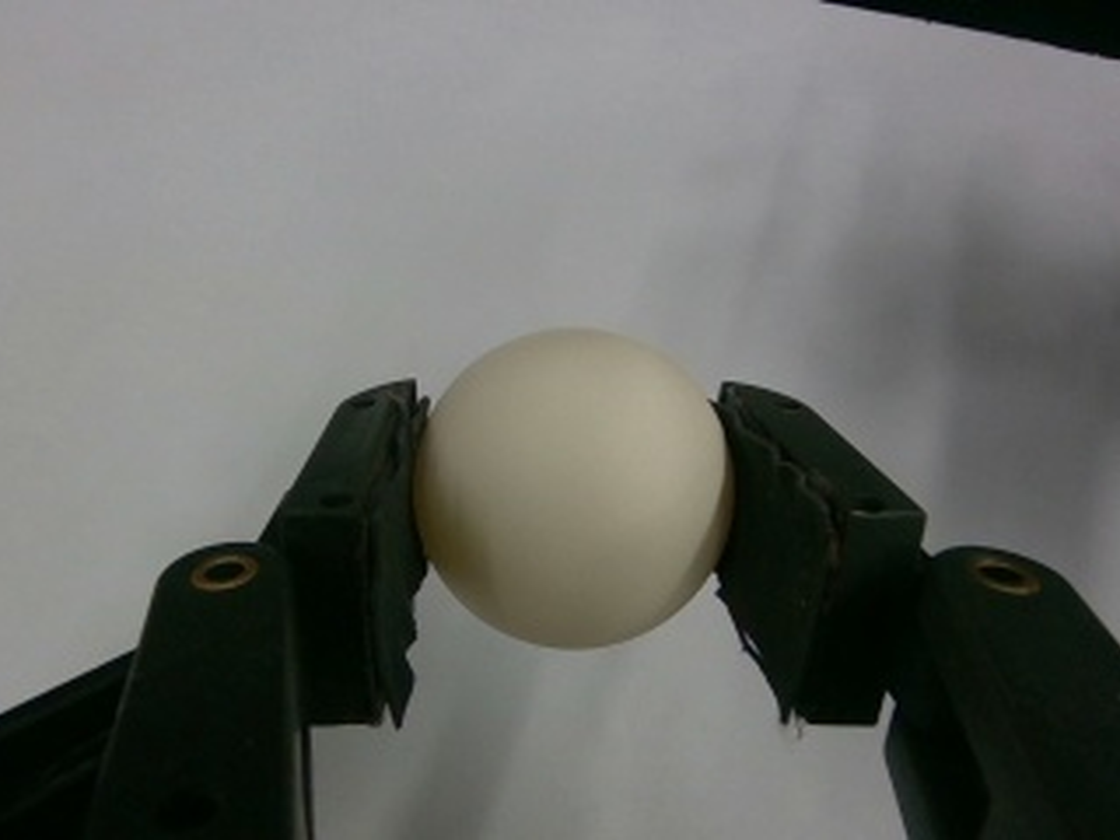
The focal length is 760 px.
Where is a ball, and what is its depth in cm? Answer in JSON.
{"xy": [572, 460], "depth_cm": 7.2}
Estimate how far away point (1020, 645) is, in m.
0.055
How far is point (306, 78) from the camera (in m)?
0.288
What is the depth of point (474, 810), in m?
0.159
